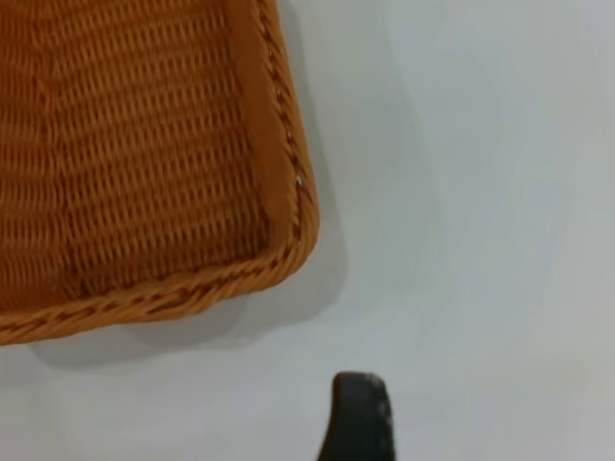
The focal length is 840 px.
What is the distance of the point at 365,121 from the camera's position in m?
0.513

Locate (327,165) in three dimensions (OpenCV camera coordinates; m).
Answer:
(0.012, -0.039, 0.507)

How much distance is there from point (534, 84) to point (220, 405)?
261mm

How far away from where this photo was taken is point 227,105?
522mm

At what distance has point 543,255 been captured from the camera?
0.475m

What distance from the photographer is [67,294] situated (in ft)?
1.601

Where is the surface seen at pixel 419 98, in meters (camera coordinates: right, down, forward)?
(0.068, -0.080, 0.514)

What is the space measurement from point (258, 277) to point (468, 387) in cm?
13.9

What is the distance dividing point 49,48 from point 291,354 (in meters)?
0.261

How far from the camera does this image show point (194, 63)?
0.533 metres

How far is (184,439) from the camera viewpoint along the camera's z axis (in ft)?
1.542

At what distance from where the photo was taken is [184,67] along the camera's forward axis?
1.748ft

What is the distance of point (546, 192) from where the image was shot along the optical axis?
486 millimetres

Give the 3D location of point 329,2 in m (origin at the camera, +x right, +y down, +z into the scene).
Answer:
(0.014, -0.147, 0.542)

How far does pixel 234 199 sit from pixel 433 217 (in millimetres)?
116

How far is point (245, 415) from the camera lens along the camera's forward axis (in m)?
0.470

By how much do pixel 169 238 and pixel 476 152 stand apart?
18.7 centimetres

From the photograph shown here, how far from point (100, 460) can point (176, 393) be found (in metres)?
0.055
